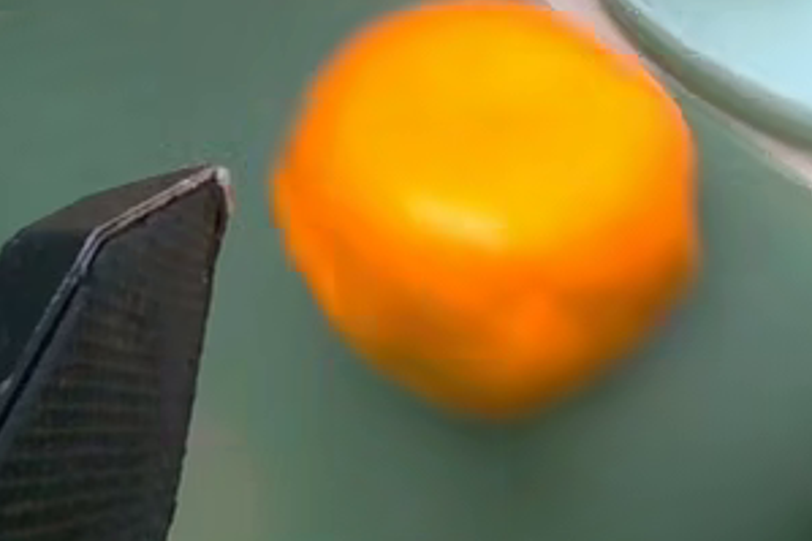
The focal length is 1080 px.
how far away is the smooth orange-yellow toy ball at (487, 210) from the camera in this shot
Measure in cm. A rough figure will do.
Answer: about 16 cm
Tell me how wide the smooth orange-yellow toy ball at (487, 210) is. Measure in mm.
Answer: about 72 mm
